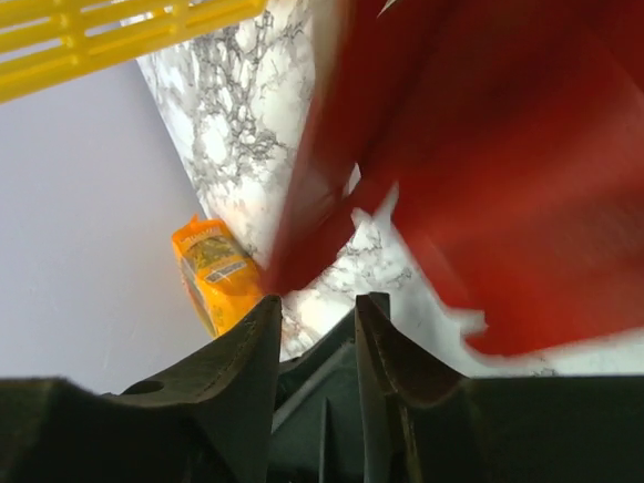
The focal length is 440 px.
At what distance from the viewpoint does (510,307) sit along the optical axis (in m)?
0.19

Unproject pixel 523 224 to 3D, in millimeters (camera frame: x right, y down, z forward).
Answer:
(80, -7, 169)

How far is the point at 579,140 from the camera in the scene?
0.14m

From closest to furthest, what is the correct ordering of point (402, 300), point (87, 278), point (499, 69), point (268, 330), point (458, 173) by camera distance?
point (268, 330) < point (499, 69) < point (458, 173) < point (402, 300) < point (87, 278)

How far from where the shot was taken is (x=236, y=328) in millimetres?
112

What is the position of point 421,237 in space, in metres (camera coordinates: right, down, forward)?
(0.053, -0.002, 0.229)

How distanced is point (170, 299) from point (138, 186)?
0.18 m

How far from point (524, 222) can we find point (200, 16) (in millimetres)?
190

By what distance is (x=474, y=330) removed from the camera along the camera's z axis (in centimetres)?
22.0

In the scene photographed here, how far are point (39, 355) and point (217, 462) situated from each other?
25.26 inches

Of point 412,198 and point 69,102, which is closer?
point 412,198

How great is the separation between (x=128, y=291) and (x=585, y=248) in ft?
2.03

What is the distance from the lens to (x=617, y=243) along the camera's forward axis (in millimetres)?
139

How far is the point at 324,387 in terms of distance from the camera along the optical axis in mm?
201

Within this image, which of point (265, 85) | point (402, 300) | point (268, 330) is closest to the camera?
point (268, 330)

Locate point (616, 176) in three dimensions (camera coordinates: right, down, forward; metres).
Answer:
(0.092, -0.020, 0.132)

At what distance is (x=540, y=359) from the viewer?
190 mm

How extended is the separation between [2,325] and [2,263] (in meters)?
0.08

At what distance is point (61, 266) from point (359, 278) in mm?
490

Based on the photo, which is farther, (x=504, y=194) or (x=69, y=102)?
(x=69, y=102)

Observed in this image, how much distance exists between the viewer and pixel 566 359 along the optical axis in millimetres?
177

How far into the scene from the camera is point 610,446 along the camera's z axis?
30mm

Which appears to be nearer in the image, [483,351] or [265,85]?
[483,351]
